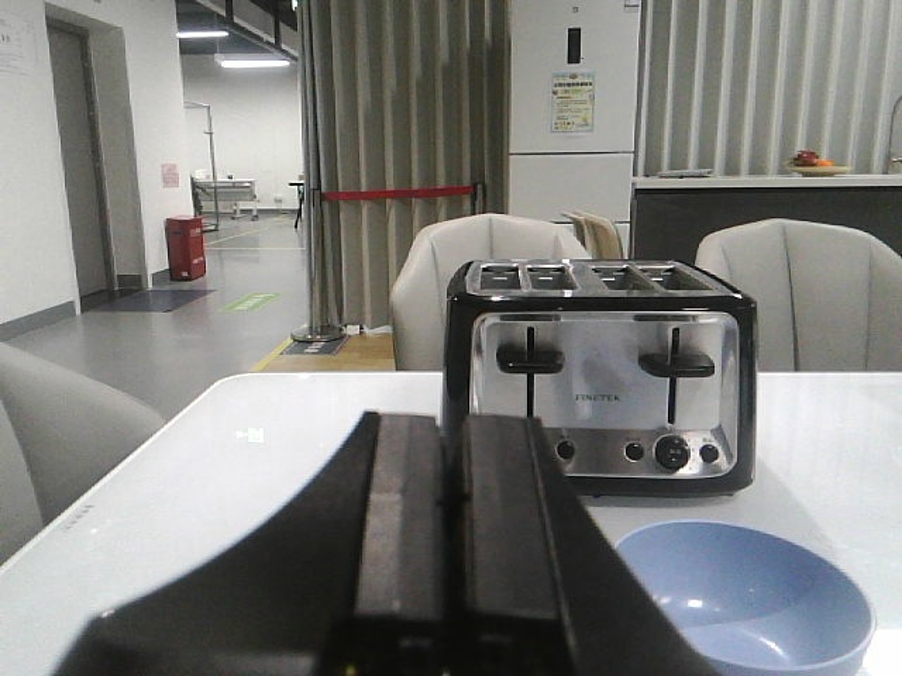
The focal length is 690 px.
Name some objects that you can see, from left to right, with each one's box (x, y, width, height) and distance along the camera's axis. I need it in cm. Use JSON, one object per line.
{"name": "beige chair", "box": [0, 342, 163, 221], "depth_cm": 71.0}
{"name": "beige chair", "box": [390, 214, 201, 156], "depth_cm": 149.4}
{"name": "silver black toaster", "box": [441, 261, 314, 235], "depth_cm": 56.8}
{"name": "blue bowl", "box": [616, 521, 259, 155], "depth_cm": 42.4}
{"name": "beige chair", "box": [696, 218, 206, 154], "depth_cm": 138.4}

